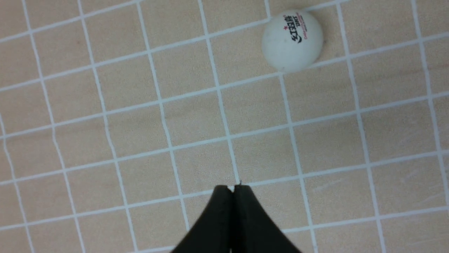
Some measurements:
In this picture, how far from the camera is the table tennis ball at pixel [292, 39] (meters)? Somewhere near 0.194 m.
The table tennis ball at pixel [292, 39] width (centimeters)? Approximately 3.9 cm.
